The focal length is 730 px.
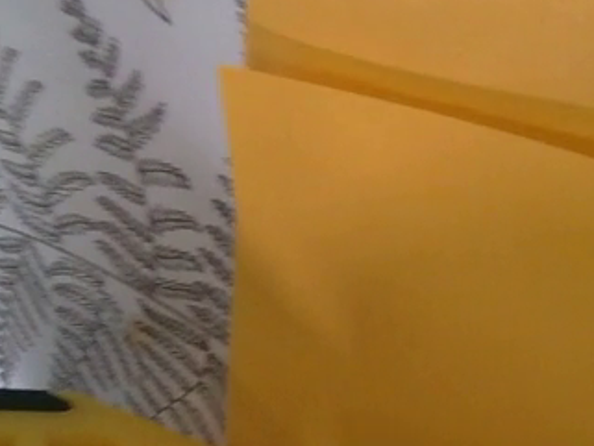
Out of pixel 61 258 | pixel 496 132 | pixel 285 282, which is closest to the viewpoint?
pixel 496 132

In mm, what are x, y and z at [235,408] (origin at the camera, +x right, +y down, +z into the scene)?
(-9, 28, 109)

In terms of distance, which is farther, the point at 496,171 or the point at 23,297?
the point at 23,297

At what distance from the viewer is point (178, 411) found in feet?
0.39

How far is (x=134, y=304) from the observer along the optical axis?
0.394ft

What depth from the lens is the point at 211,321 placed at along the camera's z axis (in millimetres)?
108

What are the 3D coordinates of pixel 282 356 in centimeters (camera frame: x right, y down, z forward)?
(-0.2, 1.8, 9.7)

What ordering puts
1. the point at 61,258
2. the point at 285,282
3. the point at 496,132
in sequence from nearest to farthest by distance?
the point at 496,132, the point at 285,282, the point at 61,258

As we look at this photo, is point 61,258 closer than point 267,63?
No

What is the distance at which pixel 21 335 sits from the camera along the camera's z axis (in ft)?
0.49

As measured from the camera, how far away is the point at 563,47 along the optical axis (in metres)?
0.06

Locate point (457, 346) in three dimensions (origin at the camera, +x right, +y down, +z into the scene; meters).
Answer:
(0.017, 0.013, 0.076)

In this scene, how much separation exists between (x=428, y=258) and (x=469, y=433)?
0.81 inches

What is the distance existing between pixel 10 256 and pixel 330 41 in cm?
9.1

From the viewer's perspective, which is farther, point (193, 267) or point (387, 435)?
point (193, 267)

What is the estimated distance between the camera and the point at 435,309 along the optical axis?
7.7 cm

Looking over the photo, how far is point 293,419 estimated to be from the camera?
9.8 centimetres

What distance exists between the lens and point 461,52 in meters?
0.07

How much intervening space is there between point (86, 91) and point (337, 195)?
0.168ft

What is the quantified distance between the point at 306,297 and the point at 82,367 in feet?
0.21

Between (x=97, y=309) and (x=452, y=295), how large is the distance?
7.4 cm

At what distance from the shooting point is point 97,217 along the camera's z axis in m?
0.12
